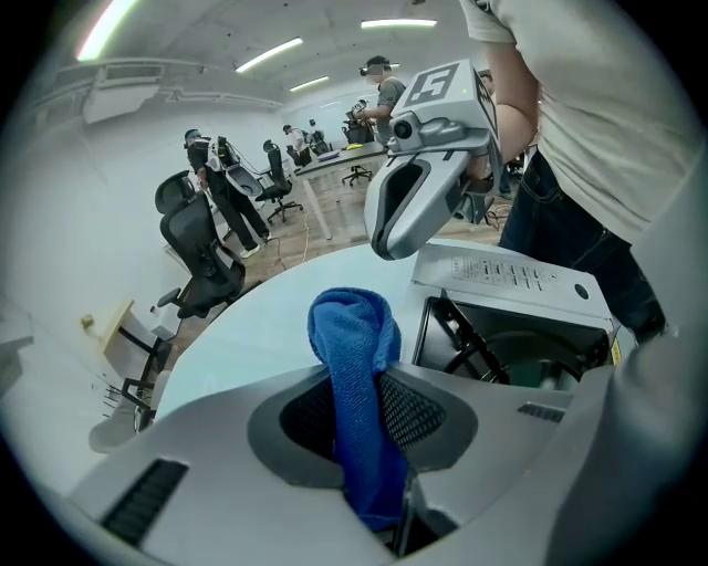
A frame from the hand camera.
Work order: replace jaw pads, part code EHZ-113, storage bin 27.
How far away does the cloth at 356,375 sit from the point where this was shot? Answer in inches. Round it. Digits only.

3

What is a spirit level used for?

A spirit level is used to check whether a surface is level or upright.

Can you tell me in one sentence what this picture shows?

A grey gripper holds a cloth over a white table with a stove on it, while a person holds another gripper nearby and other people work in the room behind.

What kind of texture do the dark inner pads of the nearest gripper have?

The dark pads have a mesh-like, bumpy texture.

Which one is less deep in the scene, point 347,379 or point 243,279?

point 347,379

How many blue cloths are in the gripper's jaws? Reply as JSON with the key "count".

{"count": 1}

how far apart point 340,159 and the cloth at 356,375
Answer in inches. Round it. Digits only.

60

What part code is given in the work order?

The part code is EHZ-113.

